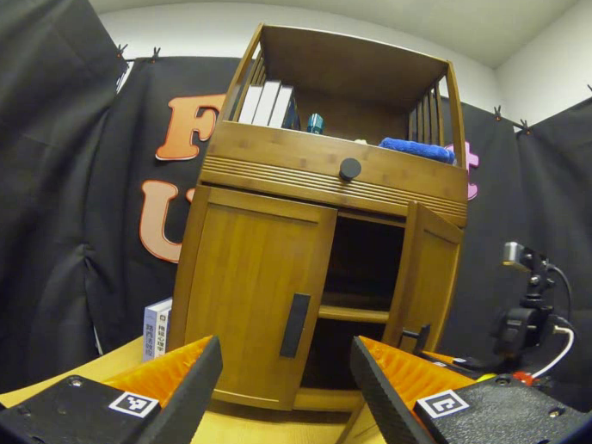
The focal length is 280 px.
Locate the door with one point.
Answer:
[422,344]

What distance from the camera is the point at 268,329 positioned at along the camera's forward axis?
0.492m

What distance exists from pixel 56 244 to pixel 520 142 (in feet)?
6.769

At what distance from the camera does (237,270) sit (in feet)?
1.648

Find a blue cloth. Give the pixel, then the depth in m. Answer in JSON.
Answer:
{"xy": [417, 149], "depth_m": 0.551}

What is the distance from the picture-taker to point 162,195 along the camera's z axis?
93.6cm

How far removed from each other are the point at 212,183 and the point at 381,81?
70.9 centimetres

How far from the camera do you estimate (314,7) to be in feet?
5.372

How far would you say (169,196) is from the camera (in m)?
0.934

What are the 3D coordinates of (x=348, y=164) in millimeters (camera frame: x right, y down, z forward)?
(98, -119, 490)

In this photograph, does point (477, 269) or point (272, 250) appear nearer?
point (272, 250)

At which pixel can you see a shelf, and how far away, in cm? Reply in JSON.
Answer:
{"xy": [354, 313], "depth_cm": 50.3}

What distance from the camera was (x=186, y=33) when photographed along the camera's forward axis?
1.567 meters

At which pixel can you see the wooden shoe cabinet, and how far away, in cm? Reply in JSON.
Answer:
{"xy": [336, 176], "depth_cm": 52.1}

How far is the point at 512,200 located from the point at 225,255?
1181 millimetres

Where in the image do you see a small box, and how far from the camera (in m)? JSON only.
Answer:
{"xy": [157, 327], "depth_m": 0.601}

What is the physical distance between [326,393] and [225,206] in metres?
0.600

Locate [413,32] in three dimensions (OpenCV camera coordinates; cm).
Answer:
(101.0, -178.7, 163.3)

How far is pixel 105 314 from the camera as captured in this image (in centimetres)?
93.0

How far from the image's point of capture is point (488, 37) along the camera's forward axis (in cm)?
131.4

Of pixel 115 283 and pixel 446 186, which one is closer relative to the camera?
pixel 446 186
